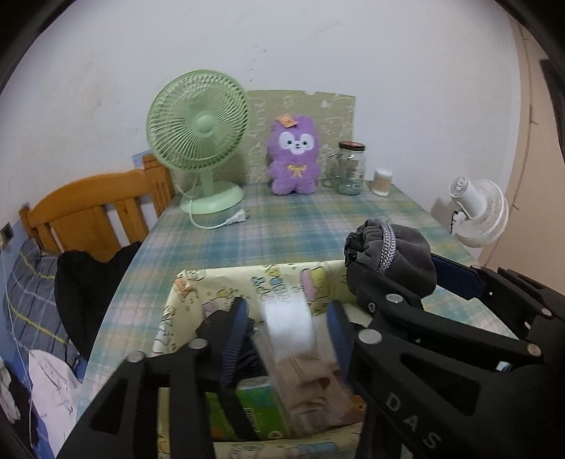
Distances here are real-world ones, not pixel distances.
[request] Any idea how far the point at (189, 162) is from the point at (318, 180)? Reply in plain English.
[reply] Measured point to point, the point at (189, 162) and the point at (318, 180) are 38.3 centimetres apart.
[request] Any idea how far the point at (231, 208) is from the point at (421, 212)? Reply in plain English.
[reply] Measured point to point, the point at (231, 208) and the point at (421, 212) are 49.9 centimetres apart.
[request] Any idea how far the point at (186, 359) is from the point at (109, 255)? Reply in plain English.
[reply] Measured point to point, the point at (186, 359) and the point at (109, 255) are 89.3 centimetres apart.
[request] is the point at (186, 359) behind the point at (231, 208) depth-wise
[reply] no
